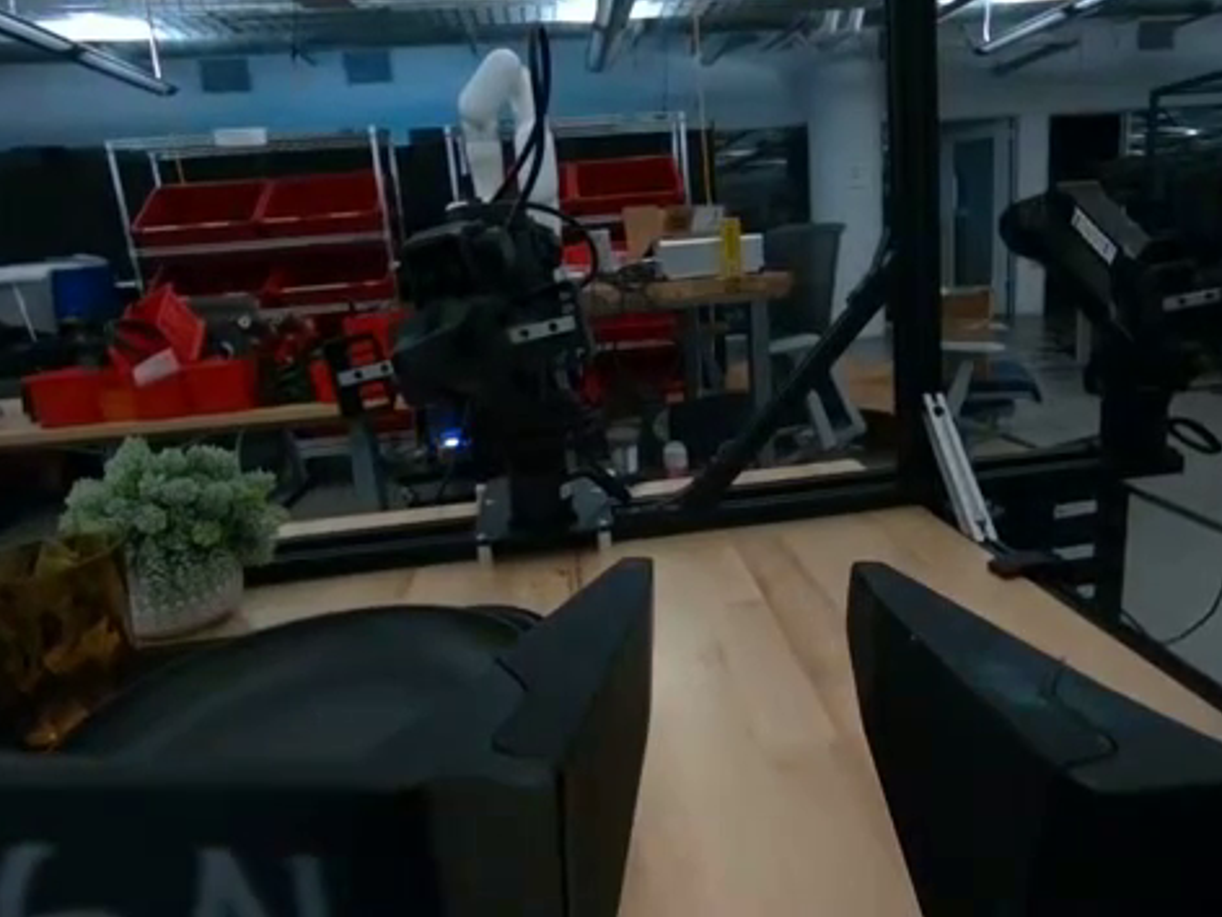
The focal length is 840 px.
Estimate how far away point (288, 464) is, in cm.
316.1
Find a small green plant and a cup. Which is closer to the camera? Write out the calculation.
Small green plant: at (174, 501), depth ≈ 60.8 cm
Cup: at (29, 597), depth ≈ 47.3 cm
Compare the depths: 47.3 < 60.8
Answer: cup
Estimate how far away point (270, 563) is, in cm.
73.7
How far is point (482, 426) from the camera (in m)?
0.73
